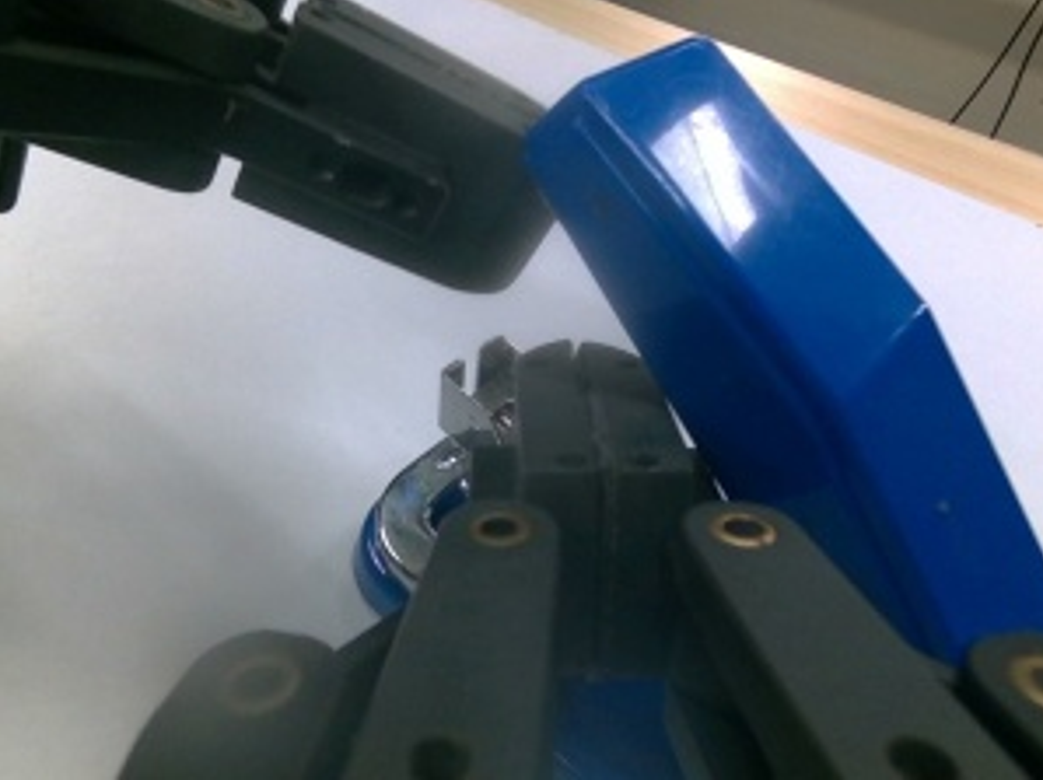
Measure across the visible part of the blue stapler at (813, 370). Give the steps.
Real span ≈ 2.7 cm
Edge pixels: (698, 442), (925, 302)
Span in pixels = sqrt((925 - 698)^2 + (442 - 302)^2) = 267 px
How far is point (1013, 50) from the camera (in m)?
1.106
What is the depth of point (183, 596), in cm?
13.9
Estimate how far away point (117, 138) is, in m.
0.074
